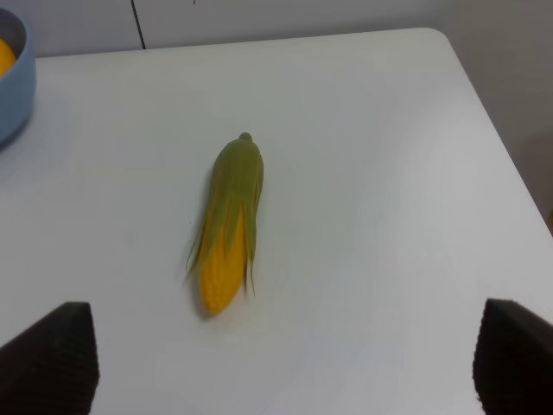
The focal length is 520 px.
the corn aperture needed (mm): 48
the corn distance from viewpoint (mm): 444
